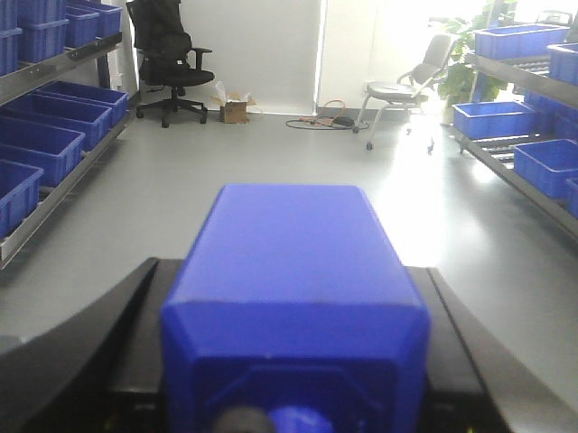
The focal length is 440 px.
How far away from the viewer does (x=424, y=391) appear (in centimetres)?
7.0

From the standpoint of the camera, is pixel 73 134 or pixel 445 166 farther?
pixel 445 166

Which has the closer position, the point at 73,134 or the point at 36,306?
the point at 36,306

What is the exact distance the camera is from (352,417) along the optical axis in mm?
66

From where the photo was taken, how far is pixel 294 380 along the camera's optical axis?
0.064 m

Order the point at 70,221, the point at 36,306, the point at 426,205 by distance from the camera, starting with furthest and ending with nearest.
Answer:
the point at 426,205 > the point at 70,221 > the point at 36,306

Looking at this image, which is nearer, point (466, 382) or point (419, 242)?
point (466, 382)

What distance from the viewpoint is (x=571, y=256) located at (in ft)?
6.680

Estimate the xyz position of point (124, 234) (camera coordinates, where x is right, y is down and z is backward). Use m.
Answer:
(-0.705, 0.176, -2.042)

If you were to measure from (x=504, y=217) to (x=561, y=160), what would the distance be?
408mm

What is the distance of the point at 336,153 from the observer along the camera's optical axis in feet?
10.562

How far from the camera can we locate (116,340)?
78mm

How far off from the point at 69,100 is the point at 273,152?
134.3cm

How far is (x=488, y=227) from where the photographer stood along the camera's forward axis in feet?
7.532

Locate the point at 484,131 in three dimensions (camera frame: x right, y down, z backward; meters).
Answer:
(1.304, -0.414, -2.843)

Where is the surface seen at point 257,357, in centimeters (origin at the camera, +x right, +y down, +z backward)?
(-0.3, 2.3, -6.3)

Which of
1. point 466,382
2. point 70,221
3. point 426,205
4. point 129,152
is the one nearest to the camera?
point 466,382

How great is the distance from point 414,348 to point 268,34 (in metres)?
3.887

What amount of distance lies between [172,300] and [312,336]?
0.075 ft

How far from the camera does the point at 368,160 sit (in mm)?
3134

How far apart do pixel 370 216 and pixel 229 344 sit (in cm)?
5.1

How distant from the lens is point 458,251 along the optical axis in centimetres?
207.1
